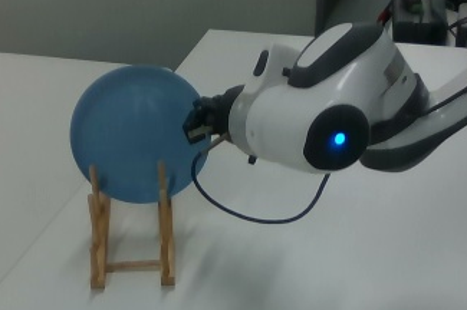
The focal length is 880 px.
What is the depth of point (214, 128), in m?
1.09
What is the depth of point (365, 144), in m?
0.90
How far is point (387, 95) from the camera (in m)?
0.93
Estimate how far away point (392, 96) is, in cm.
93.0
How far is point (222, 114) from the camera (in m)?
1.06
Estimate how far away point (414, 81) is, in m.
0.95
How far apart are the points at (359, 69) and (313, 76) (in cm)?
4.7
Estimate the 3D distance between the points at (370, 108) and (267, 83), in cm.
14.2
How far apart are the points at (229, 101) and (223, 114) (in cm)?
1.7
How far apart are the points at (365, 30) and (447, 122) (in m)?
0.14
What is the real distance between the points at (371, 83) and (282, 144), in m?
0.11
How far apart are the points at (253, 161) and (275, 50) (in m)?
0.13
